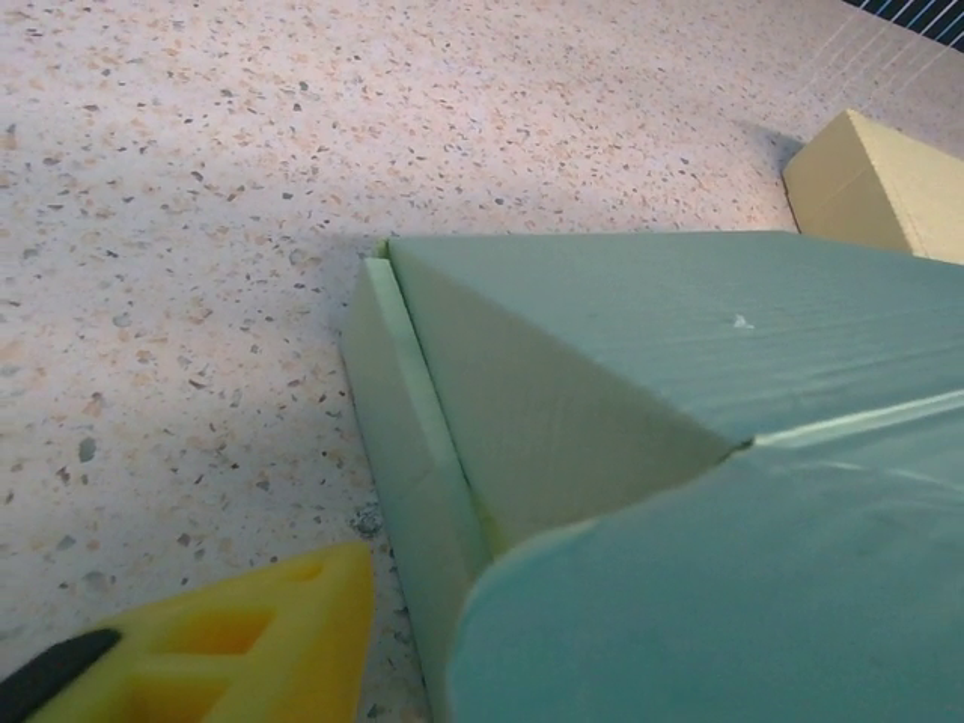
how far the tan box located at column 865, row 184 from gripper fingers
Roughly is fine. Roughly 25cm
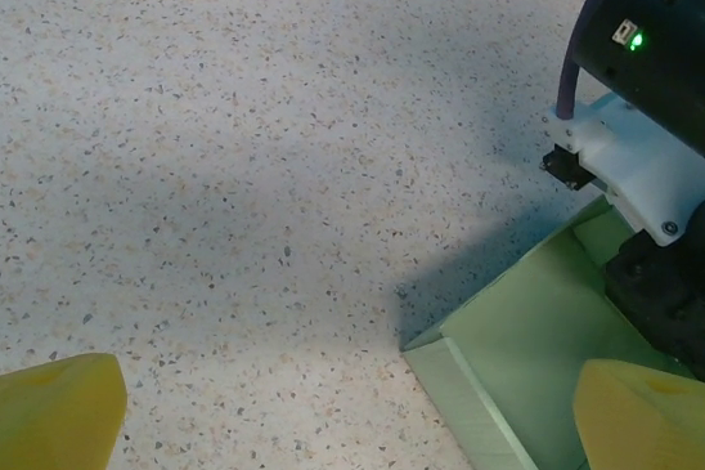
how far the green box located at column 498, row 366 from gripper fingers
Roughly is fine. Roughly 20cm
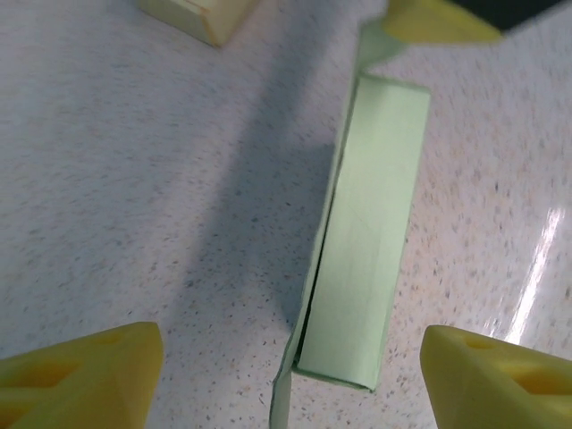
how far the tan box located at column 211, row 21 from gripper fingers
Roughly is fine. Roughly 28cm
